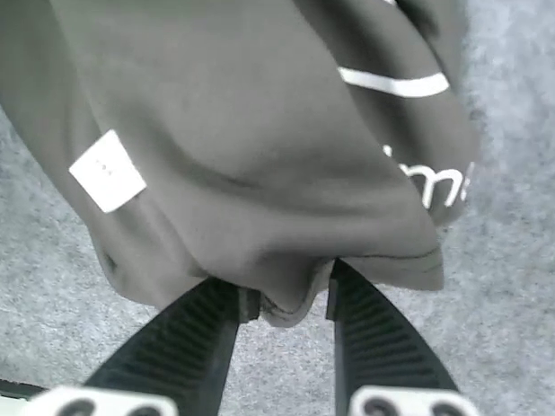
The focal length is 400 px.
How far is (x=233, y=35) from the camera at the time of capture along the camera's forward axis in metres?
0.112

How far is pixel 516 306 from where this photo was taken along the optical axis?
172mm

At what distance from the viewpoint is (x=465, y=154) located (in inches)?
5.06

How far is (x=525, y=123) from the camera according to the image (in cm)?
13.3

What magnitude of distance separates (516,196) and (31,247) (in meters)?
0.201

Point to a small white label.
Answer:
(107,172)

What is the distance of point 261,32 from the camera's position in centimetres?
11.2

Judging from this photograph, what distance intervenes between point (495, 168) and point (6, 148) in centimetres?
18.2

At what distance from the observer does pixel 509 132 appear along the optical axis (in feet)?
0.442

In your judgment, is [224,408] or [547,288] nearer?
[547,288]

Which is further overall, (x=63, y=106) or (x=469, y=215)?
(x=469, y=215)

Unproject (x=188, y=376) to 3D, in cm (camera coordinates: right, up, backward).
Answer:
(-1.9, -3.5, -8.5)

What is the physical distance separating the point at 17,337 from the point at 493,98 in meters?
0.247

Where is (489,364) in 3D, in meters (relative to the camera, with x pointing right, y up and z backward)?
(0.101, -0.074, -0.191)

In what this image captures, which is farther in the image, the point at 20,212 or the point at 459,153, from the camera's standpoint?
the point at 20,212

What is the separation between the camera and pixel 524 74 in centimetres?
12.5

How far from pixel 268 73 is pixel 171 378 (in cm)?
8.1

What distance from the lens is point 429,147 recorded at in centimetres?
12.5
